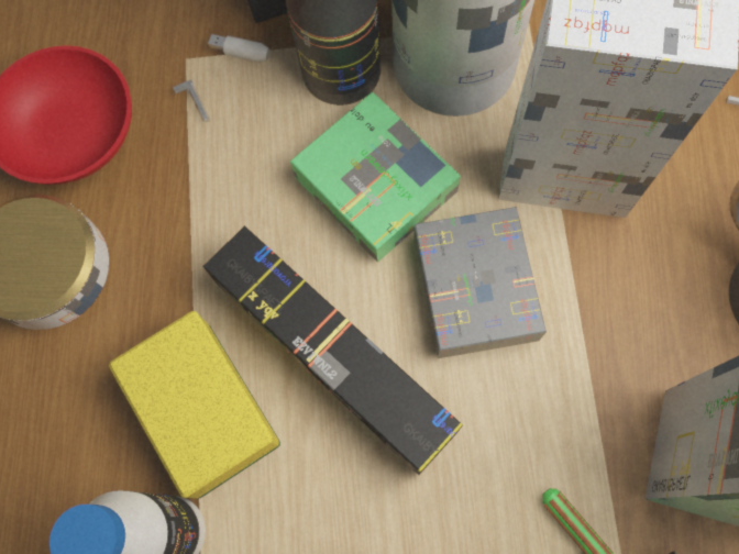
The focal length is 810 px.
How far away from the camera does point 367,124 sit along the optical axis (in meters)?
0.533

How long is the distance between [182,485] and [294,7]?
0.287 m

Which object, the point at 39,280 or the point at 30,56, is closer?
the point at 39,280

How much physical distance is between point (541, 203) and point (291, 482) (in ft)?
0.797

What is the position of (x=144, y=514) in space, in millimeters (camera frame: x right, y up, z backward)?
(-110, -116, -393)

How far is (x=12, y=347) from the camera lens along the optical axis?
20.90 inches

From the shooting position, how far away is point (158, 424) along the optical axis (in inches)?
18.65

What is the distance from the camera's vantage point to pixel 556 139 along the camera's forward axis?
0.448 m

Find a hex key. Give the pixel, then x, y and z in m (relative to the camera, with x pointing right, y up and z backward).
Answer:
[195,98], at (-0.124, 0.127, -0.571)

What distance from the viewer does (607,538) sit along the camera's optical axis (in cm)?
48.1

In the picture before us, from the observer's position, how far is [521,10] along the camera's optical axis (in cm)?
46.8

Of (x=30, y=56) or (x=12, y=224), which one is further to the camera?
(x=30, y=56)

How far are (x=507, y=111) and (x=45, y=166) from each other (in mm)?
325

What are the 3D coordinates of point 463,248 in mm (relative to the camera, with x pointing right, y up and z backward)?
(59, 18, -507)

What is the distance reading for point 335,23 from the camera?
0.476 metres

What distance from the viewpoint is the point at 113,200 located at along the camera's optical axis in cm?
55.8

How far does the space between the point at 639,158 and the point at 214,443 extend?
0.960ft

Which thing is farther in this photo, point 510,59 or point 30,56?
point 30,56

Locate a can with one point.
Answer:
(36, 262)
